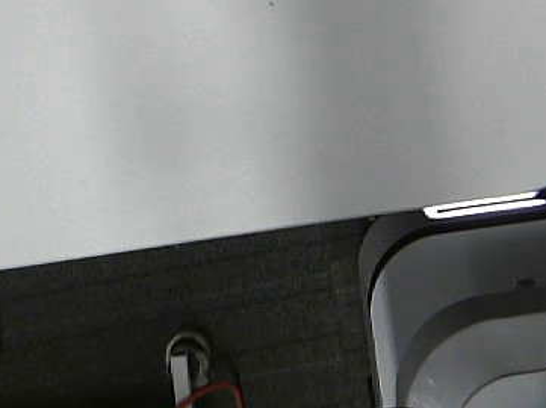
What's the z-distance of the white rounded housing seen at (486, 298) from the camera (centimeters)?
44.0
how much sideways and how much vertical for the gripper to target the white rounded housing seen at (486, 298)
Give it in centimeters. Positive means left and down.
[-11.3, 19.4]
